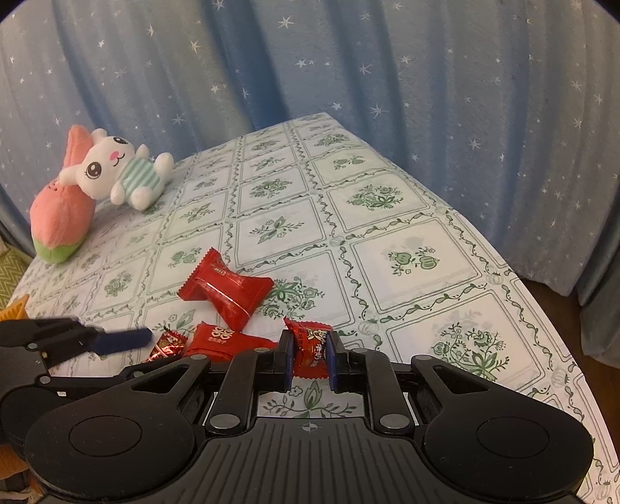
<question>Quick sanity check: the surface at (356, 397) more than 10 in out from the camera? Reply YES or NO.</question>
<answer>NO</answer>
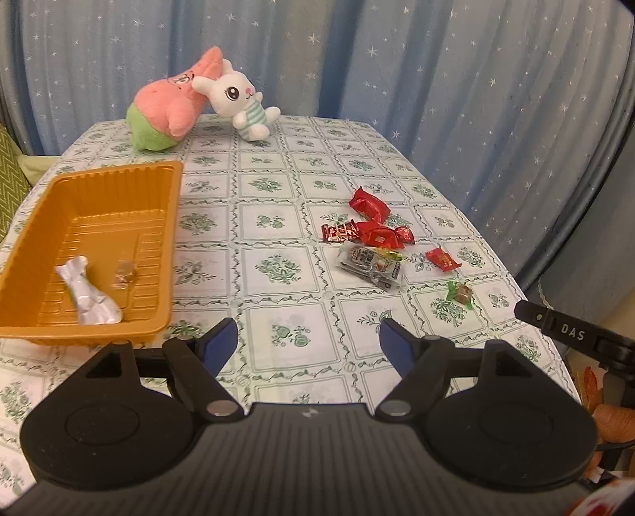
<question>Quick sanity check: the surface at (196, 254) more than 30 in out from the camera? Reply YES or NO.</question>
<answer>NO</answer>
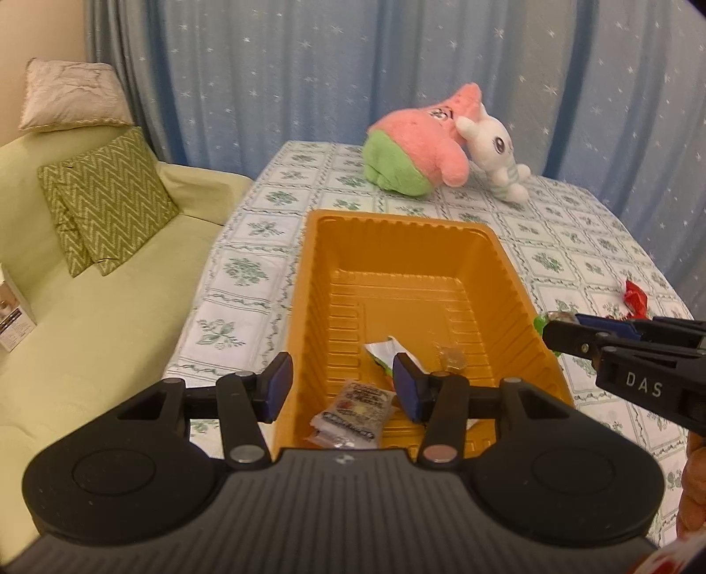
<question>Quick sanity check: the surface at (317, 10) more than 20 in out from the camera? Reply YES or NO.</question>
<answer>YES</answer>
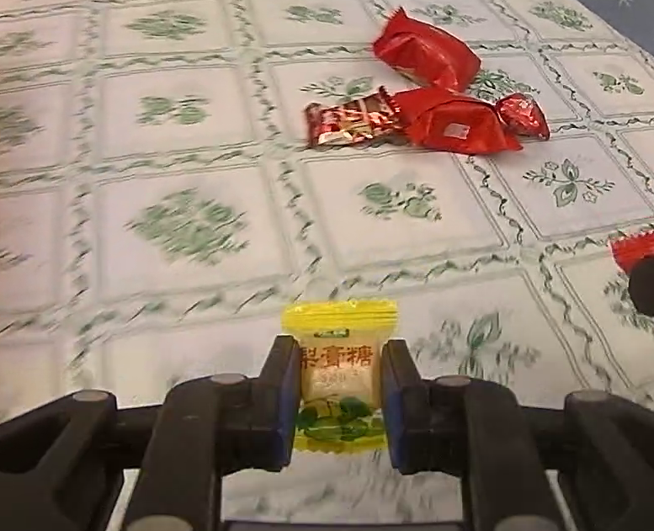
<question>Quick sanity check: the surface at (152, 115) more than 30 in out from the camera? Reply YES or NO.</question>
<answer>NO</answer>
